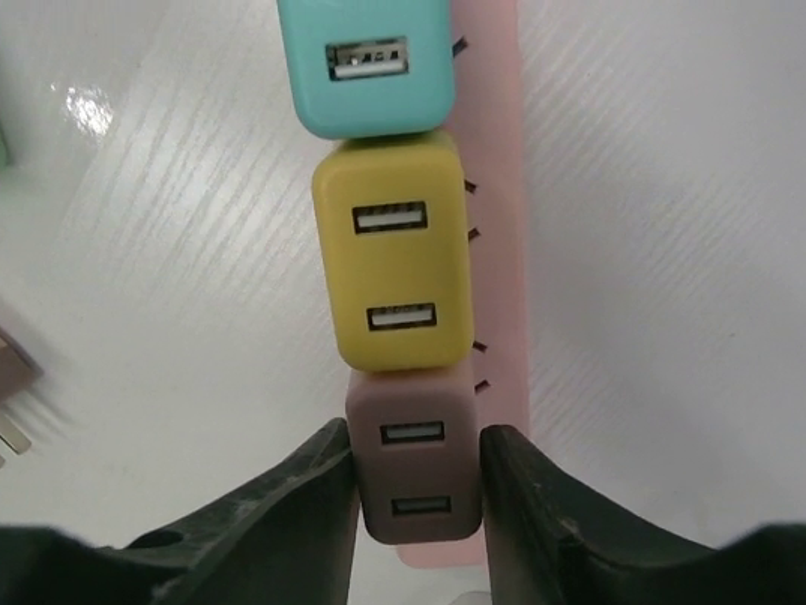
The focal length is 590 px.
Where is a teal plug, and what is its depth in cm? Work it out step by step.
Location: (368, 60)
Endpoints: (288, 69), (452, 69)
Size in the image = 452 - 288 = 164 px
True size ~ 2.5 cm
Distance = focal length * true size / size in the image = 590 * 2.5 / 164 = 9.0 cm
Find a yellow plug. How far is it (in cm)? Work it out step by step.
Location: (389, 195)
Endpoints: (383, 140), (410, 368)
Size in the image = sqrt((410 - 383)**2 + (368 - 140)**2) = 230 px
True size ~ 4.0 cm
Distance = focal length * true size / size in the image = 590 * 4.0 / 230 = 10.3 cm
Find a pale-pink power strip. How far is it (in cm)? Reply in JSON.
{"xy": [485, 123], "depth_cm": 13.4}
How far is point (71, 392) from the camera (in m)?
0.194
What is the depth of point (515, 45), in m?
0.128
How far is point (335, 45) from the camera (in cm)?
8.8
